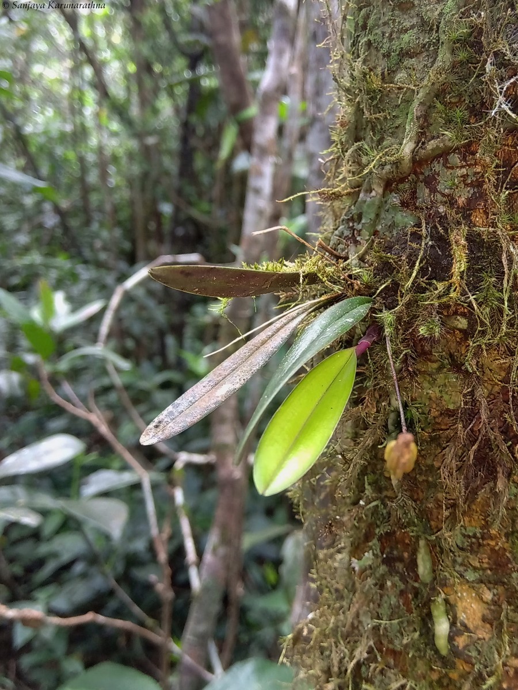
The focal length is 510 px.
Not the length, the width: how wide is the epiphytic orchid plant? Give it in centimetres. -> 8.3 cm
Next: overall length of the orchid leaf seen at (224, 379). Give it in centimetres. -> 7.3 cm
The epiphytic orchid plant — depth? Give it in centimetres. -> 17.3 cm
